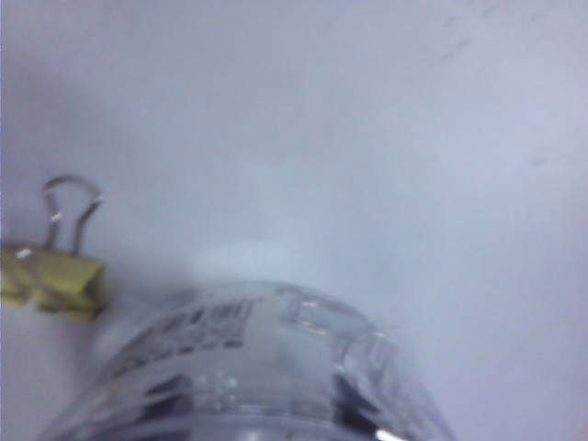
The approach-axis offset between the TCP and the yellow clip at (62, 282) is 1.9 centimeters.
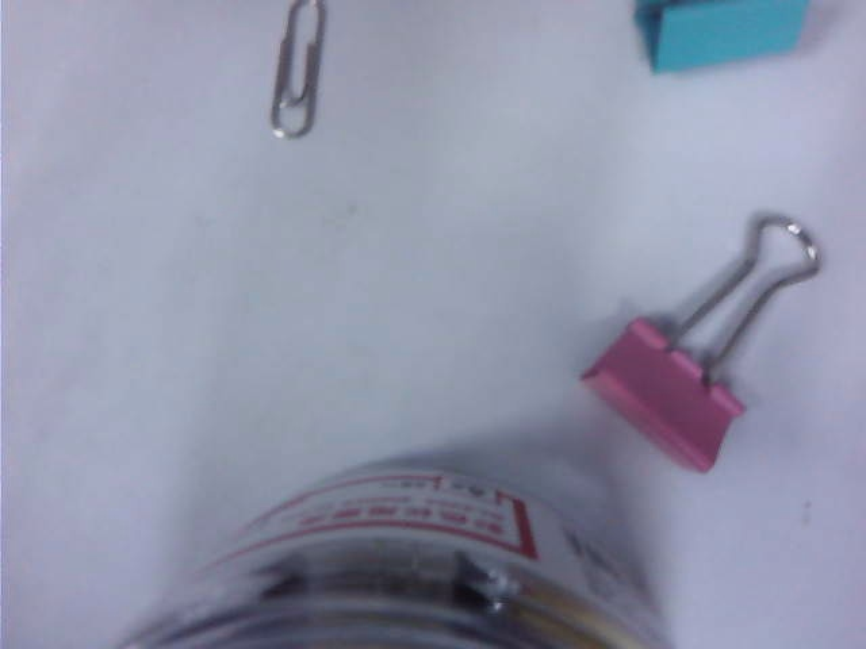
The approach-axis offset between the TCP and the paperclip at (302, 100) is 6.7 centimeters.
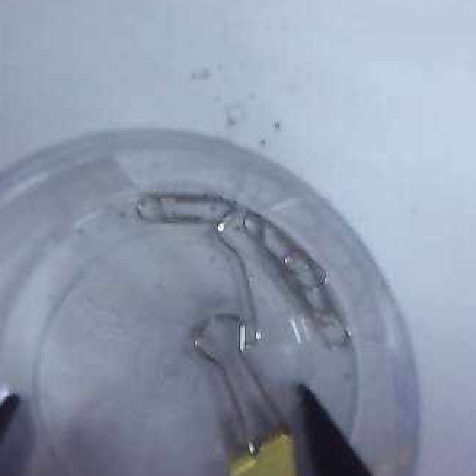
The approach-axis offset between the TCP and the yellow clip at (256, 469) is 4.2 centimeters.
